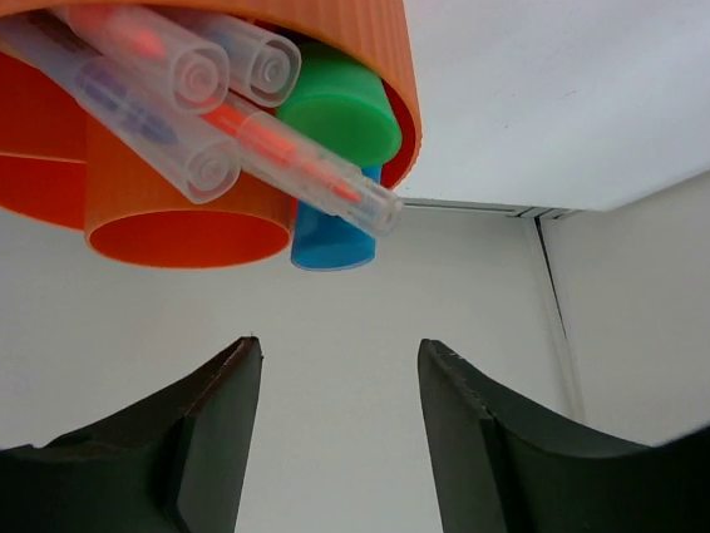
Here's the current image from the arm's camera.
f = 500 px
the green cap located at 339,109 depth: 11.0 centimeters.
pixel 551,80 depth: 30.3 centimeters.
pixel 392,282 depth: 58.5 centimeters.
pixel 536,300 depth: 65.6 centimeters.
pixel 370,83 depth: 11.5 centimeters.
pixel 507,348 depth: 62.1 centimeters.
